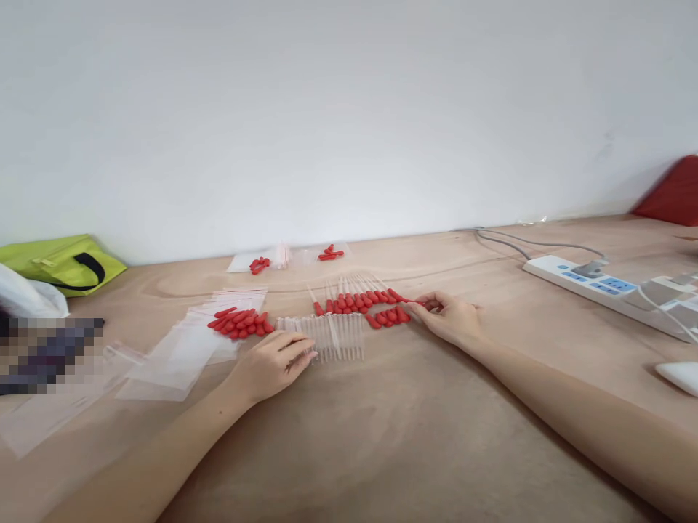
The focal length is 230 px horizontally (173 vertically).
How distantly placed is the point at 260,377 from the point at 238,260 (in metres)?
0.420

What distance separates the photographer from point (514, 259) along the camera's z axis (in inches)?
22.29

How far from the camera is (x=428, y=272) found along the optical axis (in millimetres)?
519

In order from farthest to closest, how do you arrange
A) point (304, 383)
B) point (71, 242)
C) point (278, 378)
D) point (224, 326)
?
1. point (71, 242)
2. point (224, 326)
3. point (304, 383)
4. point (278, 378)

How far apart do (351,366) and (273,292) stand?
240mm

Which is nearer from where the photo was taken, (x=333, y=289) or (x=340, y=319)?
(x=340, y=319)

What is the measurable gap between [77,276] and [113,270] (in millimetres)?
74

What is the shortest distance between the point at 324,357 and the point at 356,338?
6.1 centimetres

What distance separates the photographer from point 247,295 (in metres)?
0.447

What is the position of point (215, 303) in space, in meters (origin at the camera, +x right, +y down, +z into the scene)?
(-0.263, 0.112, 0.424)

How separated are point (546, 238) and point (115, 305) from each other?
1.036 meters

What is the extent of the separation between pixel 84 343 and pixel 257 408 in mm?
409

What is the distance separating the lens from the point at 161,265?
575mm

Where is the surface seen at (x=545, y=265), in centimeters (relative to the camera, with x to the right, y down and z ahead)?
(38.3, 1.1, 49.8)

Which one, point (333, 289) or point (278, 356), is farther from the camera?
point (333, 289)

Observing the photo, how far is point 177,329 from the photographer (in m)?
0.368

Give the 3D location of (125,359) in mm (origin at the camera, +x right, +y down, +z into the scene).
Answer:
(-344, 200, 317)

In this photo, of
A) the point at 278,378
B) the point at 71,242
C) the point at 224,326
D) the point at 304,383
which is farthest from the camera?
the point at 71,242

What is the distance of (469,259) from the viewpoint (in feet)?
1.856

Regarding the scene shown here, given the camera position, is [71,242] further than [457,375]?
Yes

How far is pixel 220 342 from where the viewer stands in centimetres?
34.3

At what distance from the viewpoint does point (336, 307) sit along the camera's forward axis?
402mm

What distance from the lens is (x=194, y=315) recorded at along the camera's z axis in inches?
15.51
